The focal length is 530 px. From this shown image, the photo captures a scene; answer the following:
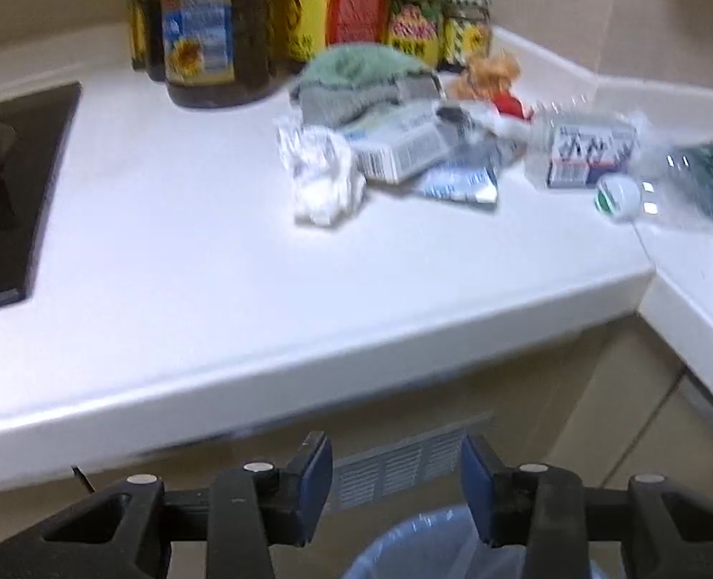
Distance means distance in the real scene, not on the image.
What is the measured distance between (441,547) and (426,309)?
0.273m

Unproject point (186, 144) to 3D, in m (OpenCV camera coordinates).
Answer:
(-0.143, -0.122, 0.421)

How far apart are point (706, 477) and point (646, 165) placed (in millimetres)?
259

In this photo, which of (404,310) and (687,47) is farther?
(687,47)

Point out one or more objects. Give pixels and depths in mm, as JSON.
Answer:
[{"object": "crumpled white tissue", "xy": [323, 176], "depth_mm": 318}]

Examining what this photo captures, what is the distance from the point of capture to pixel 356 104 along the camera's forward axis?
1.424 ft

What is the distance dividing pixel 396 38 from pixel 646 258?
0.381 metres

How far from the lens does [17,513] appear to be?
10.51 inches

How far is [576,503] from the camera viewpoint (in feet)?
0.268

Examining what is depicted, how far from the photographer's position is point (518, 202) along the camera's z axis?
366 mm

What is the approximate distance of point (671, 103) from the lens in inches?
20.18

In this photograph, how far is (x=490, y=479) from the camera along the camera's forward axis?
10.2cm

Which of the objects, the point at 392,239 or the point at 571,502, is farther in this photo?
the point at 392,239

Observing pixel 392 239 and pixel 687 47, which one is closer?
pixel 392 239

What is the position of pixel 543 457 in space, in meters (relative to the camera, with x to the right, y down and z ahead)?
(0.192, 0.173, 0.506)

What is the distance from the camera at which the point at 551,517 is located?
0.078 meters

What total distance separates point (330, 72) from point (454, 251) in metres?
0.250

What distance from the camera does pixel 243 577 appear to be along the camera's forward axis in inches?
2.54
